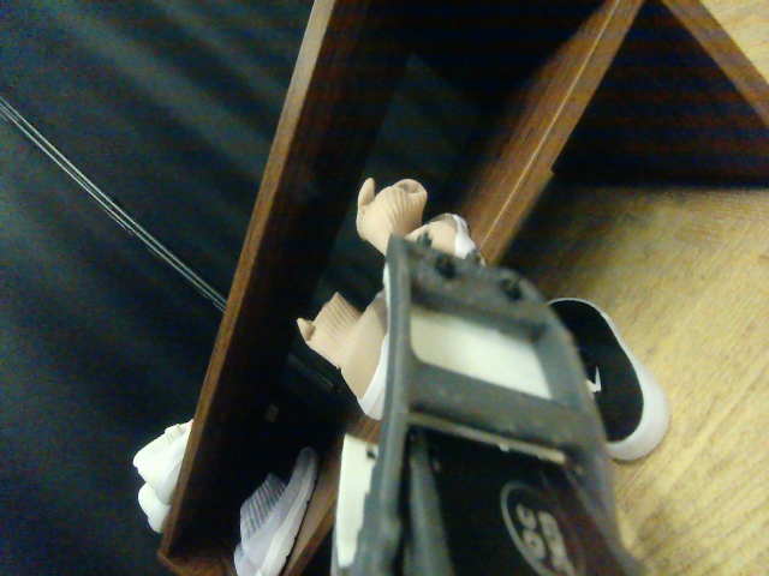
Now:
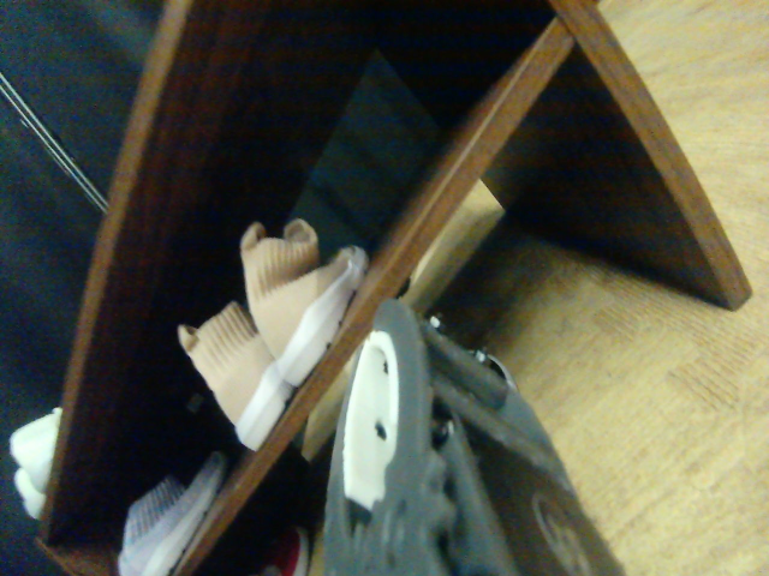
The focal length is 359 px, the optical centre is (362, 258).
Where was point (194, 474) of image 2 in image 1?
[291, 470]
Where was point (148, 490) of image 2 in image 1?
[255, 488]
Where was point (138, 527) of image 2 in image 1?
[252, 523]
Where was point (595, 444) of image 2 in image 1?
[705, 339]
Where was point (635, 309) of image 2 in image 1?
[713, 216]
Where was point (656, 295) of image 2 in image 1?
[731, 199]
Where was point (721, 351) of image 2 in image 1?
out of view
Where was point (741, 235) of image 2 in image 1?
out of view
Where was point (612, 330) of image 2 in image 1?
[695, 241]
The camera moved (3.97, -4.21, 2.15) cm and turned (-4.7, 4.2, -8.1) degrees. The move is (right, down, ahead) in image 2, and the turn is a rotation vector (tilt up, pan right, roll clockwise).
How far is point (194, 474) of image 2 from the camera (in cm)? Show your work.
Same point in image 1: (291, 470)
Lens distortion: small
Without the rotation = (291, 470) rotated by (4.7, -4.2, 8.1) degrees = (240, 422)
Parallax in y = 422 − 474 = -52 px
Pixels from centre = 422 − 258 = 164 px
Depth = (focal length × move down − pixels from centre × move ahead) ÷ parallax = (359 × (-4.21) − 164 × 2.15) ÷ (-52) = (-1511.39 − 352.6) ÷ (-52) = -1863.99 ÷ (-52) = 35.8 cm
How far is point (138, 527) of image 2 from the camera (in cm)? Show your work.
Same point in image 1: (252, 523)
Lens distortion: small
Without the rotation = (252, 523) rotated by (4.7, -4.2, 8.1) degrees = (196, 468)
Parallax in y = 468 − 527 = -59 px
Pixels from centre = 468 − 258 = 210 px
Depth = (focal length × move down − pixels from centre × move ahead) ÷ parallax = (359 × (-4.21) − 210 × 2.15) ÷ (-59) = (-1511.39 − 451.5) ÷ (-59) = -1962.89 ÷ (-59) = 33.3 cm
